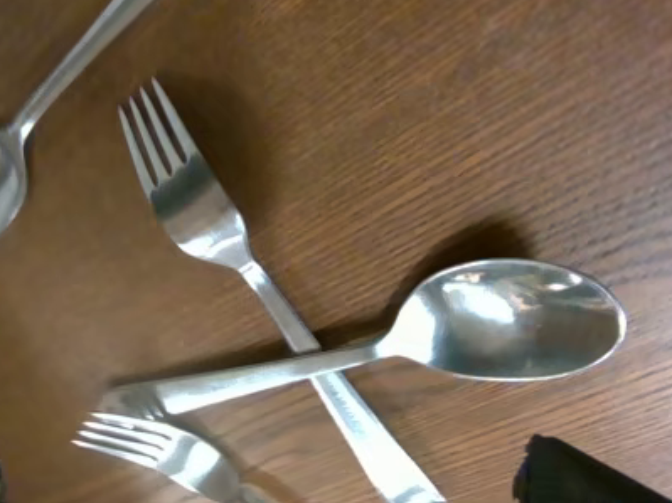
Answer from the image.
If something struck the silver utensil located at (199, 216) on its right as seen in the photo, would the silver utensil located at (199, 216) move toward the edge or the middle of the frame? the edge
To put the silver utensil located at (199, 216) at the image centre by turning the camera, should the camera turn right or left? left
